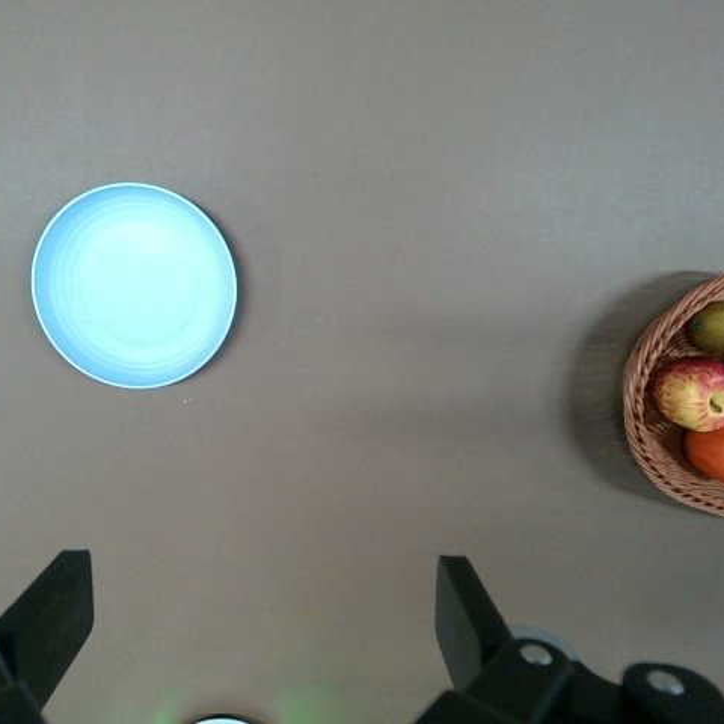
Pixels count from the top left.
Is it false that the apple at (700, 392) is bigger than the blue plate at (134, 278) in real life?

yes

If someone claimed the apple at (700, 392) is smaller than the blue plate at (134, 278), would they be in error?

no

